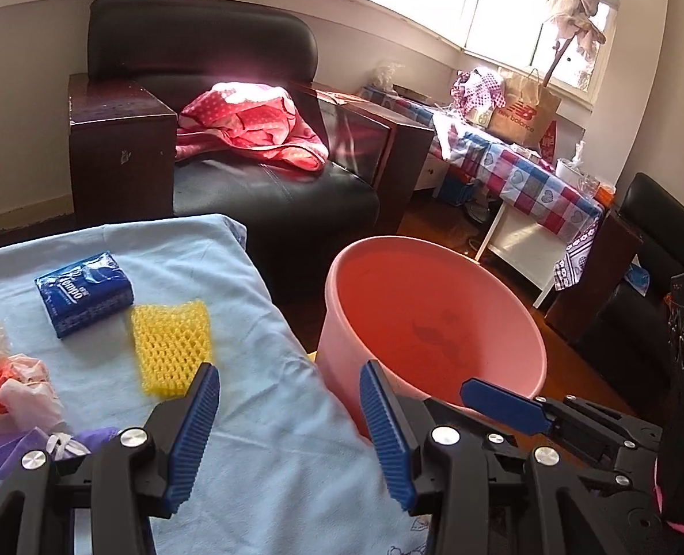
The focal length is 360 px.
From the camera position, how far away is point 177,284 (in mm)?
290

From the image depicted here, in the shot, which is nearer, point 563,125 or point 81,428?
point 81,428

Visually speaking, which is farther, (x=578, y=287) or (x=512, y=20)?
(x=512, y=20)

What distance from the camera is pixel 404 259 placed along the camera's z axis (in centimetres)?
40.0

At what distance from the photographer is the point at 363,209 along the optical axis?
0.915 m

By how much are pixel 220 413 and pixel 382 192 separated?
0.839m

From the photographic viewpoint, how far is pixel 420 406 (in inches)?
3.80

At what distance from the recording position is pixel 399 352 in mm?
468

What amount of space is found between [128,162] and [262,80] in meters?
0.745

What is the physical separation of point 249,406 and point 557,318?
147.1 cm

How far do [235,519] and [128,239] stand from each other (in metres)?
0.274

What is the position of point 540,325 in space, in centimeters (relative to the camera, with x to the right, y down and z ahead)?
(85.3, 19.8, 133.3)

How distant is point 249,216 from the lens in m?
0.710

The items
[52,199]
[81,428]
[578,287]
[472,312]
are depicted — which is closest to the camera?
[81,428]

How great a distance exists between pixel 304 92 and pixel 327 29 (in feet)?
1.904

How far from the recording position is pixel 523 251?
4.715 feet

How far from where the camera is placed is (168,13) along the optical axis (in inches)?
29.30

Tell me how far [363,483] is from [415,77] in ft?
7.180

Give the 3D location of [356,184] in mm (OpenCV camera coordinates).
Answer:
(43, -246, 927)

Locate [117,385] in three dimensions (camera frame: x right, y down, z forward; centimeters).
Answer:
(-15.3, 7.6, 20.2)

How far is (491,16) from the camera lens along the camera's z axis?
5.705 feet

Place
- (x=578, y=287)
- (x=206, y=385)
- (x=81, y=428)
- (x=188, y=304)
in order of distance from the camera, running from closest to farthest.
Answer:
(x=206, y=385)
(x=81, y=428)
(x=188, y=304)
(x=578, y=287)

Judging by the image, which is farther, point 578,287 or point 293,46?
point 578,287
